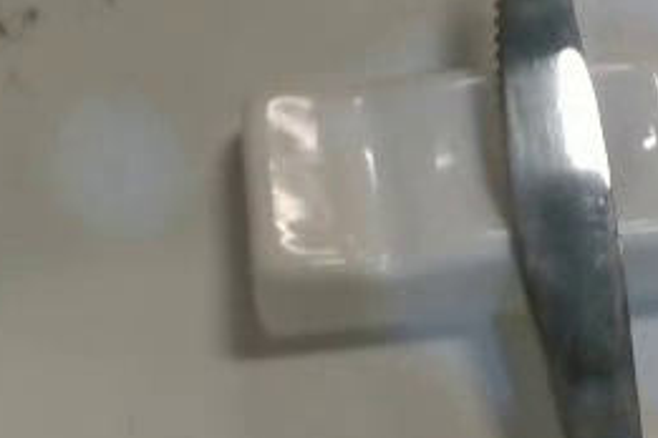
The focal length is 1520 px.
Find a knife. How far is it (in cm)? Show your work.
Location: (565, 227)
Edges: (539, 334), (629, 321)
Size in the image = √((629 − 539)² + (334 − 321)²) = 91 px
Real size ≈ 1.4 cm
Depth = focal length × real size ÷ size in the image = 1520 × 1.4 ÷ 91 = 23.4 cm
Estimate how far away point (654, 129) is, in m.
0.255
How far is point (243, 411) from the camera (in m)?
0.252
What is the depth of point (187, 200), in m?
0.269
